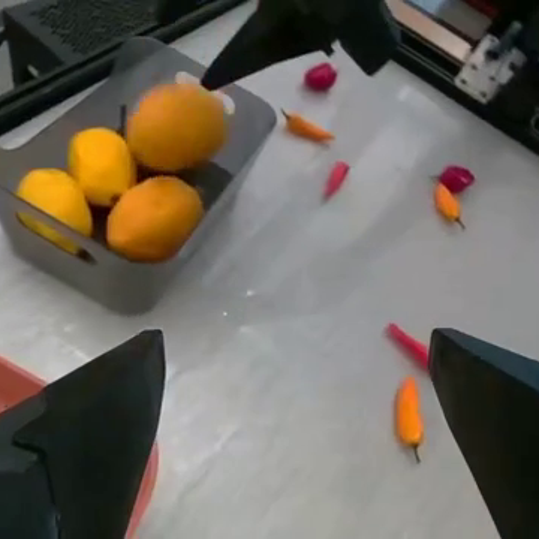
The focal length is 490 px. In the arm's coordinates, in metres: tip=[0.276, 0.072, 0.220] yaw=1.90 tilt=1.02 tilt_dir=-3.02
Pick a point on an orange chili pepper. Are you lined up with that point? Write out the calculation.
Orange chili pepper: at (407, 396)
Going straight down, the gripper lands at: (150, 523)
Error right in the image ≈ 0.179 m
Error up in the image ≈ 0.092 m
Image right, in the arm's axes = (cos(yaw), sin(yaw)) = (cos(1.90), sin(1.90)) = (-0.323, 0.946)
Image up, in the arm's axes = (-sin(yaw), cos(yaw)) = (-0.946, -0.323)
Move = error right × image right + error up × image up = 0.179 × (-0.323, 0.946) + 0.092 × (-0.946, -0.323) = (-0.145, 0.140) m
New position = tip + move = (0.276, 0.072) + (-0.145, 0.140) = (0.131, 0.212) m
Distance to move = √((-0.145)² + 0.140²) = 0.202 m
Lined up (within 0.02 m)? 0.202 ≥ 0.02, so no
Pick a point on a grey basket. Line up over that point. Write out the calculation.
Grey basket: at (125, 283)
Going straight down, the gripper lands at: (150, 523)
Error right in the image ≈ -0.039 m
Error up in the image ≈ 0.128 m
Image right, in the arm's axes = (cos(yaw), sin(yaw)) = (cos(1.90), sin(1.90)) = (-0.323, 0.946)
Image up, in the arm's axes = (-sin(yaw), cos(yaw)) = (-0.946, -0.323)
Move = error right × image right + error up × image up = -0.039 × (-0.323, 0.946) + 0.128 × (-0.946, -0.323) = (-0.108, -0.078) m
New position = tip + move = (0.276, 0.072) + (-0.108, -0.078) = (0.168, -0.006) m
Distance to move = √((-0.108)² + (-0.078)²) = 0.133 m
Lined up before moving (within 0.02 m)? 0.133 ≥ 0.02, so no
